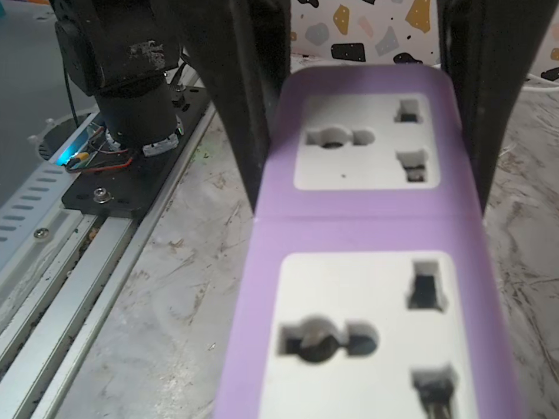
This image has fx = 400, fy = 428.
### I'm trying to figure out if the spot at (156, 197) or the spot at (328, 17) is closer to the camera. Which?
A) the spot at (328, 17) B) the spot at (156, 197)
B)

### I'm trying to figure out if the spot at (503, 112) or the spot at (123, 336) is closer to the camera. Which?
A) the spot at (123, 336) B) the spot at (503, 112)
B)

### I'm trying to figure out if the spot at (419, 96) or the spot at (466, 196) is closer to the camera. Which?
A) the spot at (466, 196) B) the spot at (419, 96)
A)

